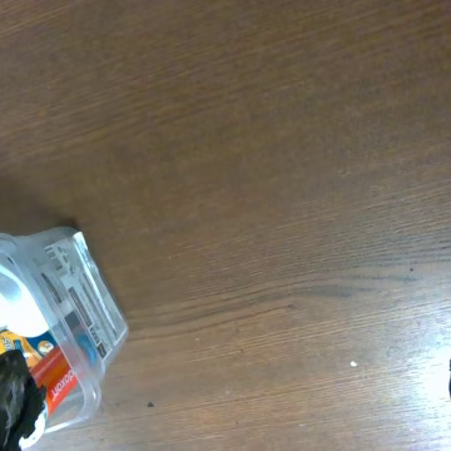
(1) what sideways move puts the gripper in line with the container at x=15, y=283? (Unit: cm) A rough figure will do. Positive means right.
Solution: -13
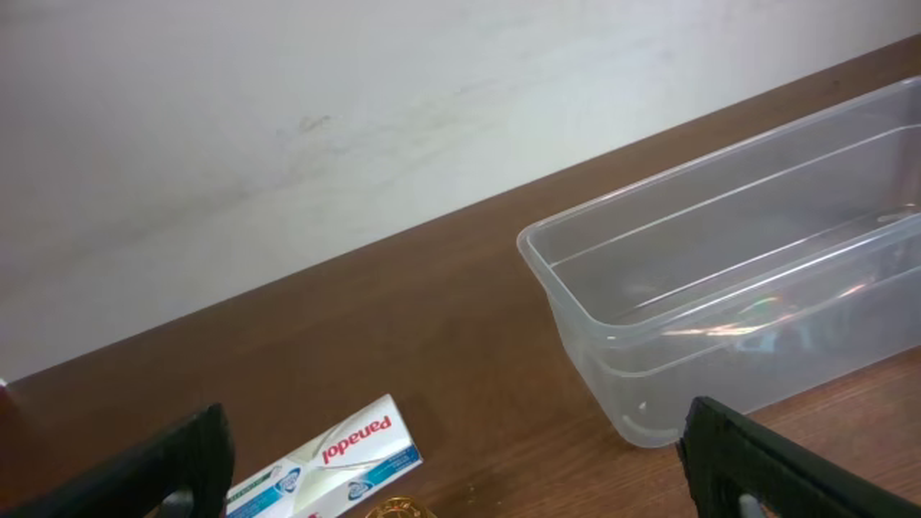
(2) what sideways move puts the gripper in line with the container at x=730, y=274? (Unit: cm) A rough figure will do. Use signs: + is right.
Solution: 21
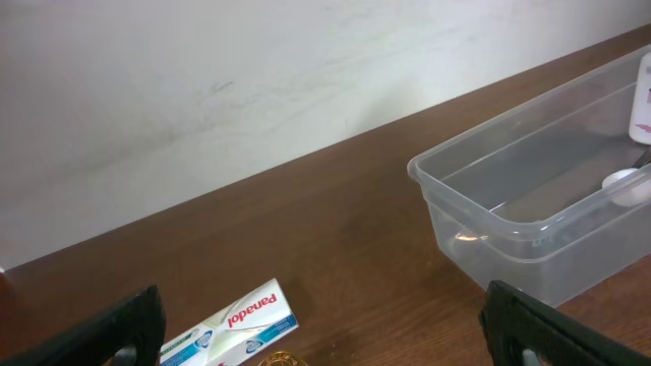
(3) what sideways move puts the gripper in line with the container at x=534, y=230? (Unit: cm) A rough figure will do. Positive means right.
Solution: 12
